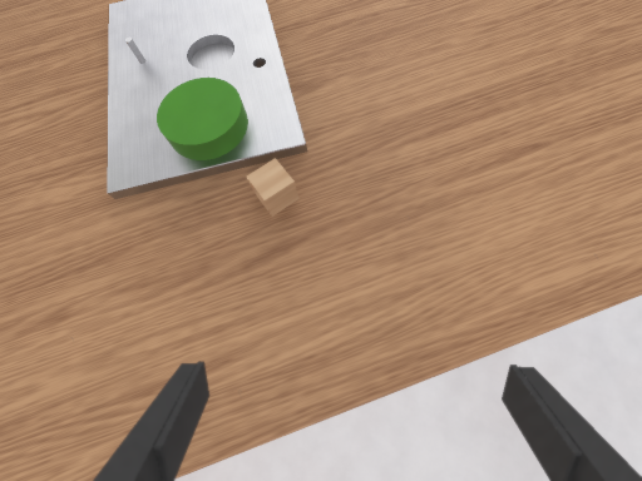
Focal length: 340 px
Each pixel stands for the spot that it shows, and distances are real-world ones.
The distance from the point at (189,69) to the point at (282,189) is 127 mm.
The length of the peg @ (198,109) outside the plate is 15 mm.
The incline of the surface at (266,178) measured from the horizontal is 0°.
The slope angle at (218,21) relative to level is 0°.
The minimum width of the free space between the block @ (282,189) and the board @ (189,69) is 13 mm.
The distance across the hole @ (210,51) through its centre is 34 mm.
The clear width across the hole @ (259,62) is 9 mm.
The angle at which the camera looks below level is 68°.
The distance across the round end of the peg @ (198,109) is 51 mm.
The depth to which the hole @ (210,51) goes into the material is 7 mm.
